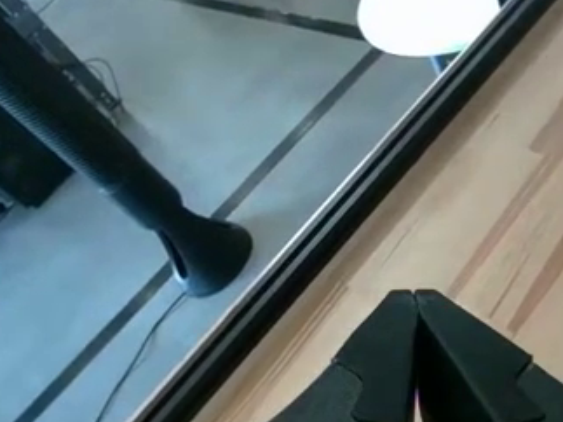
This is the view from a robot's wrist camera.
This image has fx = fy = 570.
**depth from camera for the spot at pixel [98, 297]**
Roughly 203.1 cm.

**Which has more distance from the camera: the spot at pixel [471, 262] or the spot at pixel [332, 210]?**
The spot at pixel [332, 210] is the more distant one.

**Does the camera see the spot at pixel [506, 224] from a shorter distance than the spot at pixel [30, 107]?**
Yes.

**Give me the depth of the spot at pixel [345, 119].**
196.8 cm from the camera.

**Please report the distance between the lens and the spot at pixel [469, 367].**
About 7.0 cm.

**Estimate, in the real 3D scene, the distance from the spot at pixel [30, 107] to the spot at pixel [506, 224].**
Straight line: 121.0 cm.

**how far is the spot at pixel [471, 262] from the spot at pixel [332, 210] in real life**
About 10.8 cm apart.

